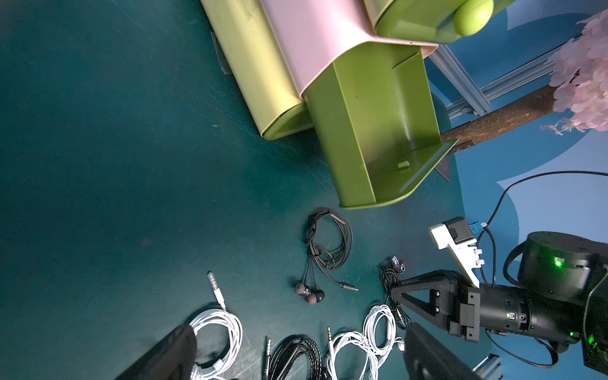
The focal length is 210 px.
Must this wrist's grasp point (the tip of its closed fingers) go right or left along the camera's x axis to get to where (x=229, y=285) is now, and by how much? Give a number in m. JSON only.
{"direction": "left", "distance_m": 0.069}

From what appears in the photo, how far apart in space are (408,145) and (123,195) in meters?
0.327

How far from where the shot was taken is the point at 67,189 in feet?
0.499

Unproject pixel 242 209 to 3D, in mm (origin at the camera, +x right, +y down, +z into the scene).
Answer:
(-62, 8, 225)

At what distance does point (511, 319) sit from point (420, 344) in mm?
298

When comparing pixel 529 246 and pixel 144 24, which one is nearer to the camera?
pixel 144 24

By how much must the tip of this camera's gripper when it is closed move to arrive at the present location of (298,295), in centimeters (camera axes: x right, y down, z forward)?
(-0.3, 5.1, 15.2)

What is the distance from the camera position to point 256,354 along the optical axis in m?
0.209

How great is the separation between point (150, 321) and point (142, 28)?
245 millimetres

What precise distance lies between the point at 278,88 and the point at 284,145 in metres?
0.084

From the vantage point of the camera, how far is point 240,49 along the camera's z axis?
7.85 inches

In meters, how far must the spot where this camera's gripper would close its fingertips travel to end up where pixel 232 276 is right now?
0.132

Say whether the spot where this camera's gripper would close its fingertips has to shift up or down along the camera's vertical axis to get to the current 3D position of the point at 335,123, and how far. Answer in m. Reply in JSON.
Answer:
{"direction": "up", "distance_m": 0.109}

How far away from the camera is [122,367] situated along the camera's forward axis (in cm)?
15.2

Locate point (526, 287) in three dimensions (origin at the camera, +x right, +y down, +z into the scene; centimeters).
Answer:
(29.0, 10.2, 27.1)

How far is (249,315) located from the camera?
0.210 m

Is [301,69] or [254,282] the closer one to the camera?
[301,69]

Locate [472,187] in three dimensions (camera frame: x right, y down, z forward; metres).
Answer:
(0.531, -0.042, 0.656)

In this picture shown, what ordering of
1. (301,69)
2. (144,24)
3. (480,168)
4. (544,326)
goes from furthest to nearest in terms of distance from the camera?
(480,168) → (544,326) → (144,24) → (301,69)

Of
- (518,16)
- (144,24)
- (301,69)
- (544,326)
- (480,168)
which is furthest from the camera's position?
(480,168)

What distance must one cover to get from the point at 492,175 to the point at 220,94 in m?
0.770

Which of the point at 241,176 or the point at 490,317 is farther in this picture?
the point at 490,317

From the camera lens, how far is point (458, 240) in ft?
0.926

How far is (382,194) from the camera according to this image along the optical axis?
0.191 m

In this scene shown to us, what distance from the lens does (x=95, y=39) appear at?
178 mm

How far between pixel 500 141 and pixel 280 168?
723mm

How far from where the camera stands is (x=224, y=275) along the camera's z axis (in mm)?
204
